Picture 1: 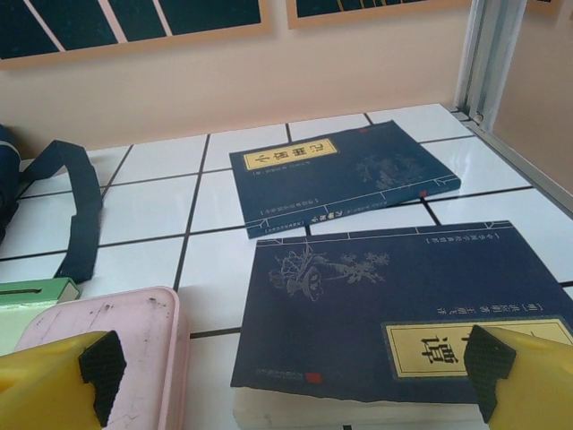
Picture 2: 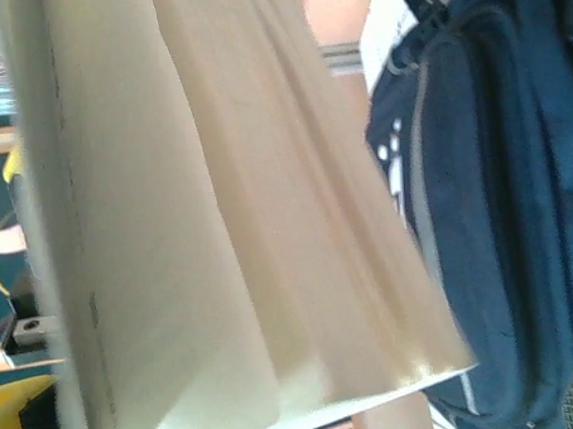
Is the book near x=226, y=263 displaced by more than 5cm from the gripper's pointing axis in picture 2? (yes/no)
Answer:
no
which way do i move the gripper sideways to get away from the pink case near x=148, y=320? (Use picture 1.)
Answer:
right
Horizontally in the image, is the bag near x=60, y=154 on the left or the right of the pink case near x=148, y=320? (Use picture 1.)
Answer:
left
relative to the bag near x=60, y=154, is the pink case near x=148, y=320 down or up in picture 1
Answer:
down
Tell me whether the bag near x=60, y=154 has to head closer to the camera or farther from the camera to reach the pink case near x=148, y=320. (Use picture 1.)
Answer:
closer
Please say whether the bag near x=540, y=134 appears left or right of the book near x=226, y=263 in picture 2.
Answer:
right
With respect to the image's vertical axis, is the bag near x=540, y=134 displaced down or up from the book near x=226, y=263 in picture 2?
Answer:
up
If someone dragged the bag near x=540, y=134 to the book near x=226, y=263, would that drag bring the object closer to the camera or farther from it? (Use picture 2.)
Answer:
closer
